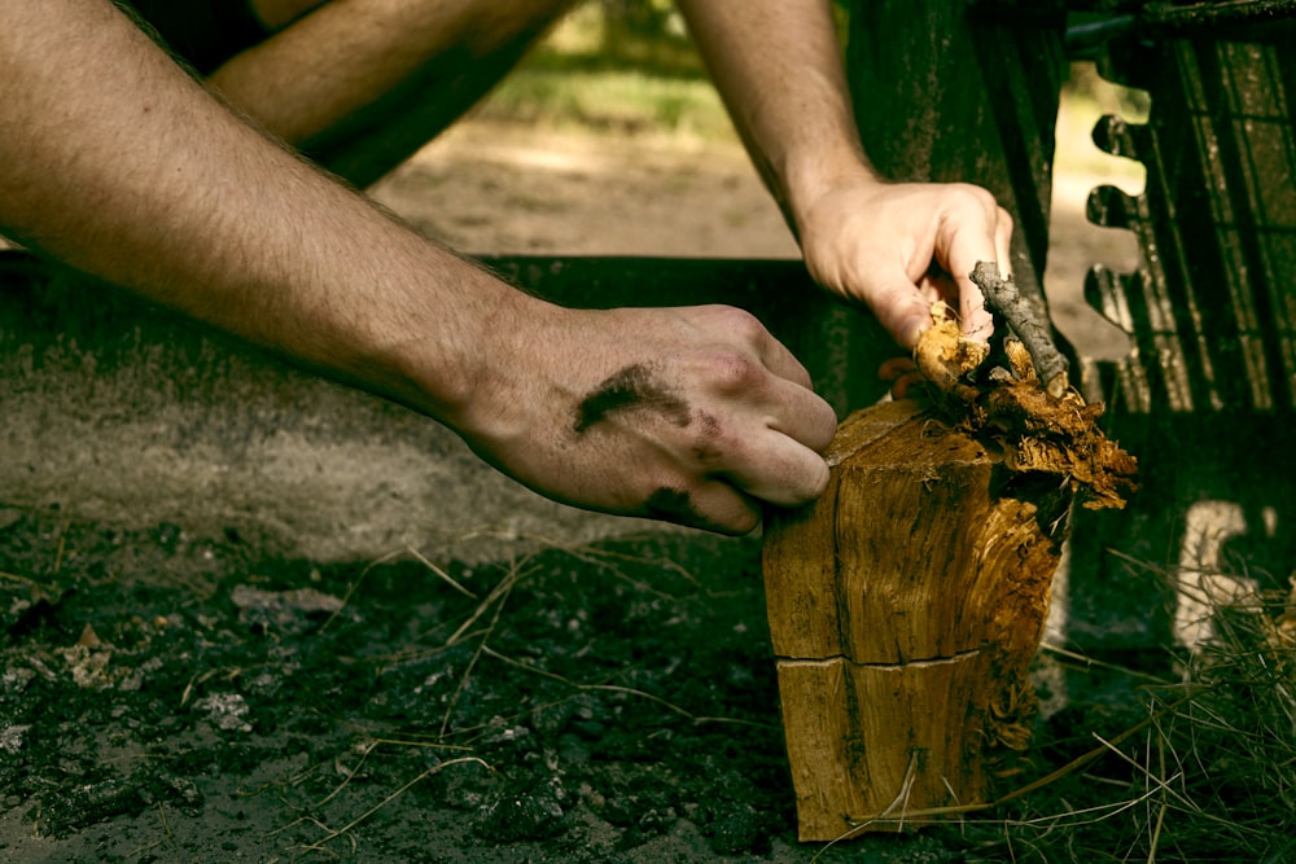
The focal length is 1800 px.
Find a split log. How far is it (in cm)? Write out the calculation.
Pixel: (927, 592)
Edges: (837, 837), (1012, 347)
Span in pixels = √((1012 − 837)² + (837 − 347)²) = 520 px
Physical span ≈ 28.4 cm
Depth = focal length × physical span / span in pixels = 1800 × 28.4 / 520 = 98.3 cm
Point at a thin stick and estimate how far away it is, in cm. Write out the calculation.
Pixel: (1024, 325)
Edges: (981, 262), (1065, 391)
Span in pixels = √((1065 − 981)² + (391 − 262)²) = 154 px
Physical span ≈ 8.1 cm
Depth = focal length × physical span / span in pixels = 1800 × 8.1 / 154 = 94.7 cm
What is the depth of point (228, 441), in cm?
139.5
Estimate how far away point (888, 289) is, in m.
1.11
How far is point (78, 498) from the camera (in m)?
1.35
